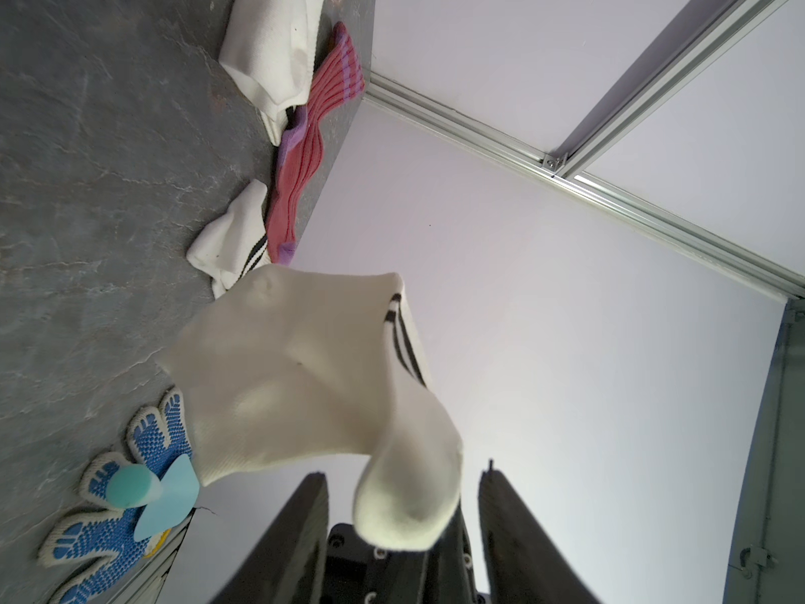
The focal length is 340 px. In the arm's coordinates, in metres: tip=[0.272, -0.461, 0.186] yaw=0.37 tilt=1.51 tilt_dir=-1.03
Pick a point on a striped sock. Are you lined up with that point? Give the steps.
Striped sock: pixel (337, 82)
Going straight down, the gripper lands: left of the picture
Error right in the picture ≈ 0.144 m
Error up in the picture ≈ -0.336 m
Picture right, in the arm's axes = (cos(yaw), sin(yaw)) = (cos(0.37), sin(0.37)) = (0.932, 0.362)
Picture up, in the arm's axes = (-sin(yaw), cos(yaw)) = (-0.362, 0.932)
Move = error right · picture right + error up · picture up = 0.144 · (0.932, 0.362) + (-0.336) · (-0.362, 0.932) = (0.256, -0.261) m
Target = tip + move = (0.272, -0.461) + (0.256, -0.261) = (0.528, -0.722) m
Length of the move = √(0.256² + (-0.261)²) = 0.366 m
Lined up (within 0.02 m)? 0.366 ≥ 0.02, so no
